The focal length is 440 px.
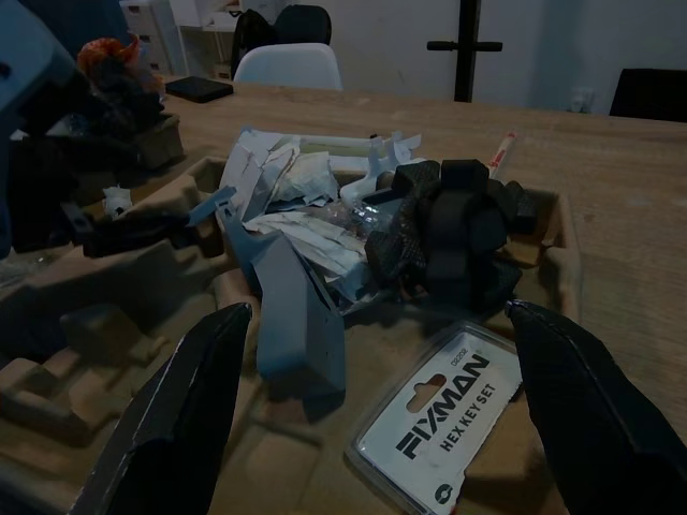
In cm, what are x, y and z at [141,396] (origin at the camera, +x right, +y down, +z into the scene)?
(-3.4, 2.5, 7.0)

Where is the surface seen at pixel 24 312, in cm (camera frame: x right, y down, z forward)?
(-19.7, 4.0, 26.0)

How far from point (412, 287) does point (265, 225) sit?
0.344 ft

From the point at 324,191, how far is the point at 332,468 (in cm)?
20.5

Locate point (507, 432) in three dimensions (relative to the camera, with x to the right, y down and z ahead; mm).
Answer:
(69, 80, 185)

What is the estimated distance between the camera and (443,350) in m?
0.23

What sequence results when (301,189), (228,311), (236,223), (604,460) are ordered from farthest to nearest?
(301,189) > (236,223) > (228,311) > (604,460)

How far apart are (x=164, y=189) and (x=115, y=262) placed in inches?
4.03

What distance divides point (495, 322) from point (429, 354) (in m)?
0.05

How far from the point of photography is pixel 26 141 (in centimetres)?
22.3

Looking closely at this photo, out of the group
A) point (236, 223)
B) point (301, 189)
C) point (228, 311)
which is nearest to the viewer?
point (228, 311)

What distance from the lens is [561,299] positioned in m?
0.23

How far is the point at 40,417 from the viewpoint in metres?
0.21

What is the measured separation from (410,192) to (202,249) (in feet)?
0.50

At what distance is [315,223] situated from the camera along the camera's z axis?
281 mm

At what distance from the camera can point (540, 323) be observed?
0.09 metres

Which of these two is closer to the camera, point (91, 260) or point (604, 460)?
point (604, 460)

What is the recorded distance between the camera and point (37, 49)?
0.669 ft

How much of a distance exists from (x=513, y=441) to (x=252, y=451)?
115mm

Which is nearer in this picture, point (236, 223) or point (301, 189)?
point (236, 223)

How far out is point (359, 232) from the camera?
28.0 cm

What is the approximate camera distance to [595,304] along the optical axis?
0.27m

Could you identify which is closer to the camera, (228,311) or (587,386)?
(587,386)
